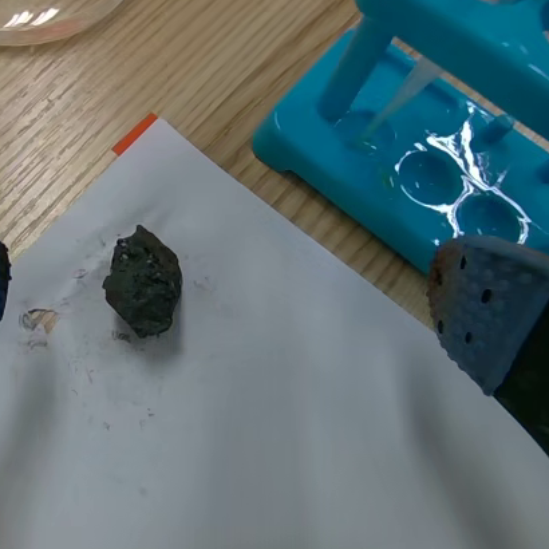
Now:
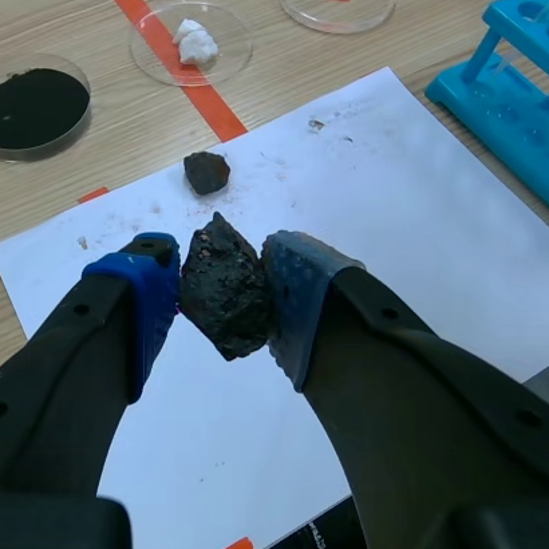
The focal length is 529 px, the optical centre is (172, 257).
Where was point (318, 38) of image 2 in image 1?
[2, 68]
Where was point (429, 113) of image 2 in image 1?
[269, 208]
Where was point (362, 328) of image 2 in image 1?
on the gripper
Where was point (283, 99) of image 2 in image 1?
out of view
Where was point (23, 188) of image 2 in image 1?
out of view
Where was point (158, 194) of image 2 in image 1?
out of view
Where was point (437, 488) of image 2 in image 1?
on the gripper
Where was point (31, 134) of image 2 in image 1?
out of view
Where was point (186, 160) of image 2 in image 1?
out of view
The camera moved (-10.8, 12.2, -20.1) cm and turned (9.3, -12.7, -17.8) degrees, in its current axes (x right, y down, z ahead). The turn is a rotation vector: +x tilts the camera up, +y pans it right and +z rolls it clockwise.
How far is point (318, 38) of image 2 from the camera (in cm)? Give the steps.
Match in image 1: (2, 68)
Lens distortion: small
Corrected for the turn = (2, 68) rotated by (-9.3, 12.7, 17.8) degrees = (175, 142)
Parallax in x = 175 - 318 = -143 px
Pixels from centre = 175 - 172 = 3 px
Depth = (focal length × move right - pixels from centre × move ahead) / parallax = (529 × (-10.8) - 3 × (-20.1)) / (-143) = (-5713.2 - (-60.3)) / (-143) = -5652.9 / (-143) = 39.5 cm
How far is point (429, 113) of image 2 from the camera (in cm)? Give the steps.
Match in image 1: (269, 208)
Lens distortion: small
Corrected for the turn = (269, 208) rotated by (-9.3, 12.7, 17.8) degrees = (394, 346)
Parallax in y = 346 - 113 = 233 px
Pixels from centre = 346 - 257 = 89 px
Depth = (focal length × move down - pixels from centre × move ahead) / parallax = (529 × 12.2 - 89 × (-20.1)) / 233 = (6453.8 - (-1788.9)) / 233 = 8242.7 / 233 = 35.4 cm
